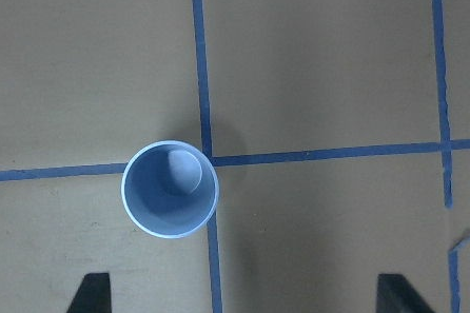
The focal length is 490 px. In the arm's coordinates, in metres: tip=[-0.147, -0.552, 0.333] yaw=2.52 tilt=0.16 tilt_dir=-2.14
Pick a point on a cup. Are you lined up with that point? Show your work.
Cup: pixel (171, 188)
Spot straight below the gripper: (222, 186)
Error right in the image ≈ -0.052 m
Error up in the image ≈ -0.001 m
Image right, in the arm's axes = (cos(yaw), sin(yaw)) = (cos(2.52), sin(2.52)) = (-0.813, 0.582)
Image up, in the arm's axes = (-sin(yaw), cos(yaw)) = (-0.582, -0.813)
Move = error right × image right + error up × image up = -0.052 × (-0.813, 0.582) + (-0.001) × (-0.582, -0.813) = (0.043, -0.029) m
Goal = tip + move = (-0.147, -0.552) + (0.043, -0.029) = (-0.104, -0.581) m
Distance to move = √(0.043² + (-0.029)²) = 0.052 m
Lined up (within 0.02 m)? 0.052 ≥ 0.02, so no
